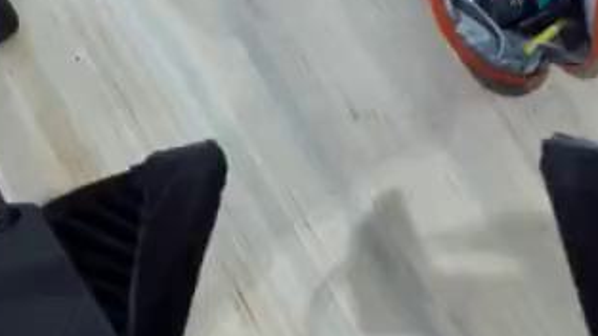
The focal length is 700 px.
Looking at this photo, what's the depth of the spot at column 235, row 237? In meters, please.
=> roughly 0.466 m
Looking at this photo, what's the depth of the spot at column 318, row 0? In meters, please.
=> roughly 0.449 m
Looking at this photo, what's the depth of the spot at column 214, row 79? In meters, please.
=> roughly 0.469 m
